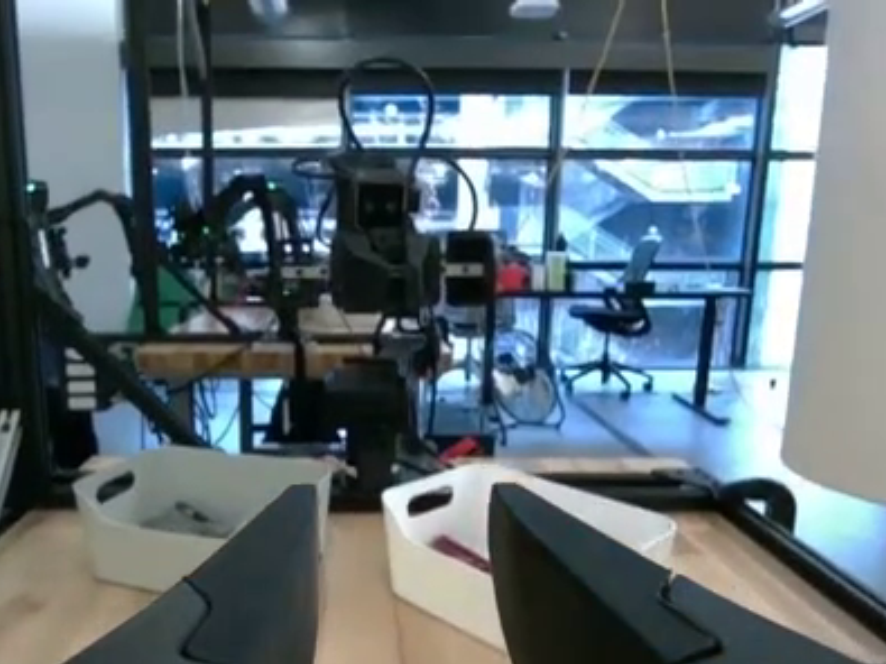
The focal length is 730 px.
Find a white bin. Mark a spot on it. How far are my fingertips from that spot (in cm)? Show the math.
Where the fingertips would meet: at (421, 524), depth ≈ 10.9 cm
White bin: at (223, 483), depth ≈ 69.2 cm
Forward = object depth - fingertip depth = 69.2 - 10.9 = 58.3 cm
Right of the fingertips ≈ -13.1 cm
Down from the fingertips ≈ 6.1 cm
Straight-line distance = sqrt(forward^2 + right^2 + down^2) = sqrt(58.3^2 + (-13.1)^2 + 6.1^2) = 60.1 cm
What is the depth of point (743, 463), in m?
3.32
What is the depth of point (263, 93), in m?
4.05
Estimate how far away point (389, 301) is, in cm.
58.5
